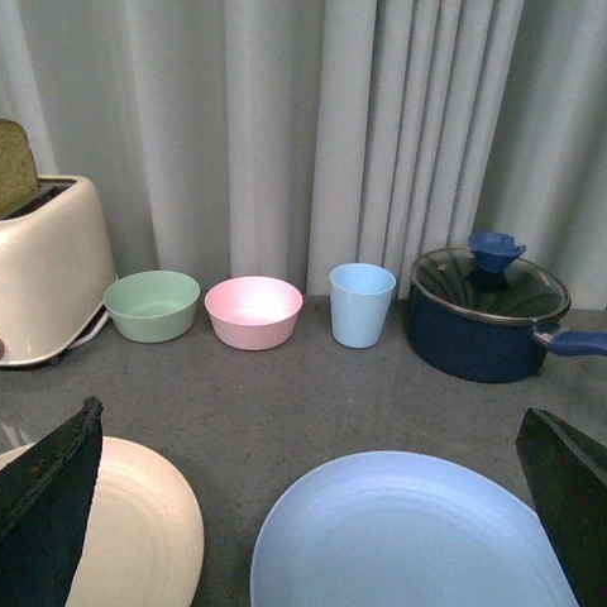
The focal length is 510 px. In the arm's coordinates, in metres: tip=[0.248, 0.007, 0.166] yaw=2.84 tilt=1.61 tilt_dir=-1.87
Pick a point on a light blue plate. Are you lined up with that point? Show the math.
Light blue plate: pixel (410, 538)
Going straight down, the gripper lands: below the picture
Offset right in the picture ≈ 0.095 m
Offset up in the picture ≈ 0.177 m
Picture right, in the arm's axes = (cos(yaw), sin(yaw)) = (cos(2.84), sin(2.84)) = (-0.955, 0.297)
Picture up, in the arm's axes = (-sin(yaw), cos(yaw)) = (-0.297, -0.955)
Move = offset right * picture right + offset up * picture up = 0.095 * (-0.955, 0.297) + 0.177 * (-0.297, -0.955) = (-0.143, -0.141) m
Goal = tip + move = (0.248, 0.007) + (-0.143, -0.141) = (0.105, -0.134) m
Distance to move = sqrt((-0.143)^2 + (-0.141)^2) = 0.201 m
Lined up (within 0.02 m)? 0.201 >= 0.02, so no
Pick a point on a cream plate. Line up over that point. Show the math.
Cream plate: pixel (133, 530)
Going straight down, the gripper lands: below the picture
Offset right in the picture ≈ -0.115 m
Offset up in the picture ≈ 0.177 m
Picture right, in the arm's axes = (cos(yaw), sin(yaw)) = (cos(2.84), sin(2.84)) = (-0.955, 0.297)
Picture up, in the arm's axes = (-sin(yaw), cos(yaw)) = (-0.297, -0.955)
Move = offset right * picture right + offset up * picture up = -0.115 * (-0.955, 0.297) + 0.177 * (-0.297, -0.955) = (0.057, -0.203) m
Goal = tip + move = (0.248, 0.007) + (0.057, -0.203) = (0.305, -0.196) m
Distance to move = sqrt(0.057^2 + (-0.203)^2) = 0.211 m
Already lined up (within 0.02 m)? 0.211 >= 0.02, so no
